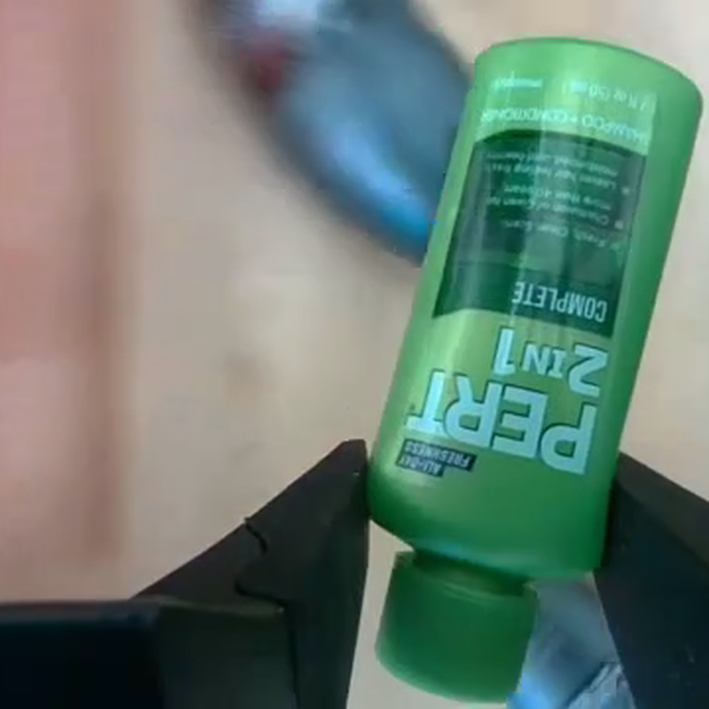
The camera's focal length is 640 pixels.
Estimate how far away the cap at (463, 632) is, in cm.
8.8
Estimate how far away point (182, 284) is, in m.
0.17
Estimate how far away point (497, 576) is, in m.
0.09
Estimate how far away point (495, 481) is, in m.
0.09
